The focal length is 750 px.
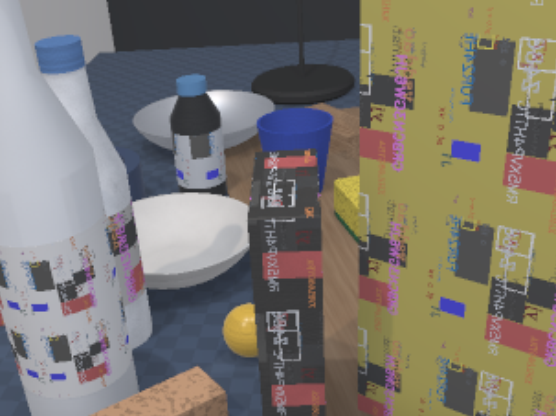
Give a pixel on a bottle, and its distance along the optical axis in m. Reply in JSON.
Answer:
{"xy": [39, 213], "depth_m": 0.405}

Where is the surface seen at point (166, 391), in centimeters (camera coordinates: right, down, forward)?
(-7.3, 12.0, 48.0)

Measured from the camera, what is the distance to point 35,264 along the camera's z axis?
417mm

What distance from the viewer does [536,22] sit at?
33.6cm

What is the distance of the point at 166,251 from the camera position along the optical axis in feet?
2.305

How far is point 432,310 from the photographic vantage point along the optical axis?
42.5cm

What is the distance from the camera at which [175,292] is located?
644mm

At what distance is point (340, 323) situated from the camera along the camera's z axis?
1.919 ft

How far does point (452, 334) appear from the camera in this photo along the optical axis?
423 mm

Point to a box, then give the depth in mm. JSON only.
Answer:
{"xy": [289, 306], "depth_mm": 393}

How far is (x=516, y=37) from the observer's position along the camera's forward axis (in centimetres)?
34.3

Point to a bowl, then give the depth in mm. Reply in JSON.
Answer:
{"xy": [189, 237], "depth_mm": 722}

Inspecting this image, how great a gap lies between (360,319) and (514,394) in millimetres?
98

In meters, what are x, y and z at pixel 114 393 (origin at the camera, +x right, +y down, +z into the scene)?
(-0.107, 0.121, 0.475)
